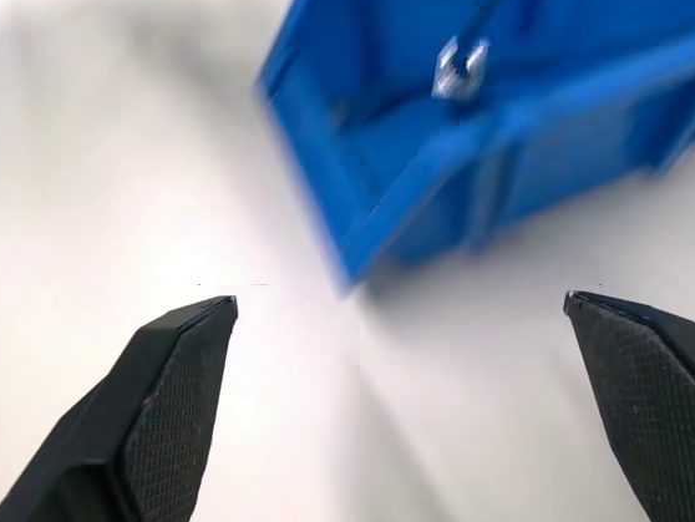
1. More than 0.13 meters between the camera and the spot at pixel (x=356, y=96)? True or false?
True
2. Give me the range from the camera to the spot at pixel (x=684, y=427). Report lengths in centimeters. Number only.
6.5
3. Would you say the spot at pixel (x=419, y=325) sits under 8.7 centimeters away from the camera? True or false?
False
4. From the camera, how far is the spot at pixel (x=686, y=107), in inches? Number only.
6.5
